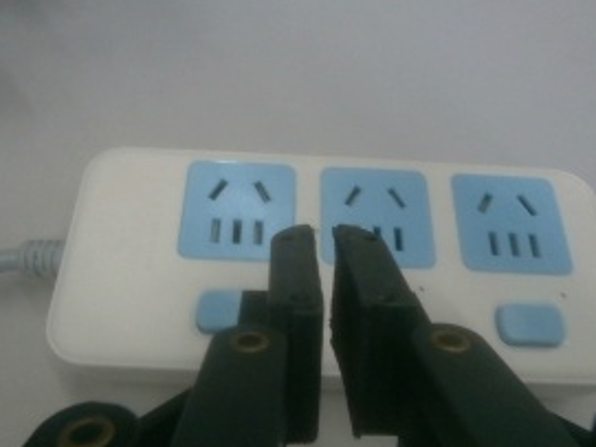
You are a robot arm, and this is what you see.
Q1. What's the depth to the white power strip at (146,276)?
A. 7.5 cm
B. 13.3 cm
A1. B

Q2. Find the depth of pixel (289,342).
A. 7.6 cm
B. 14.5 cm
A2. A

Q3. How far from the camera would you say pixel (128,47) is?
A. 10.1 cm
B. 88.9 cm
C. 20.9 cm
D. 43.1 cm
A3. C

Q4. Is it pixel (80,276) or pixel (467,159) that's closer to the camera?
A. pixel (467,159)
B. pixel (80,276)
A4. B

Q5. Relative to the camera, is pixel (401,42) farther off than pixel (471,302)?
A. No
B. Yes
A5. B

